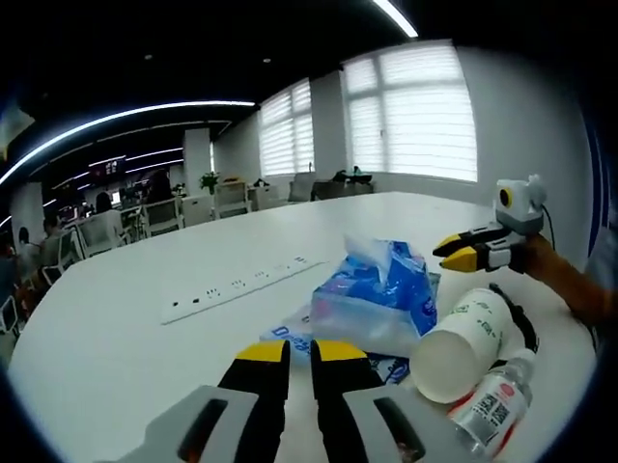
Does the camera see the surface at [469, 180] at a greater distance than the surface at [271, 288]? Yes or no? Yes.
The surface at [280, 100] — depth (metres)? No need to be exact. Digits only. 3.3
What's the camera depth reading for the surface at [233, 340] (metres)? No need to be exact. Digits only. 0.2
